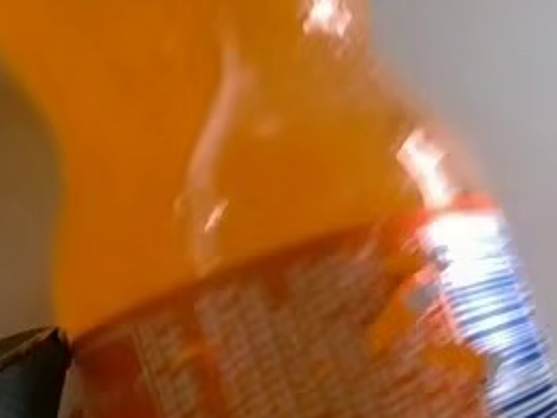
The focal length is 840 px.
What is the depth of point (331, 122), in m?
0.090
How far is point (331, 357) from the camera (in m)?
0.088
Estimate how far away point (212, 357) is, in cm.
8.3
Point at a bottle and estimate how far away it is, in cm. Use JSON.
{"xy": [331, 416], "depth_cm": 8.8}
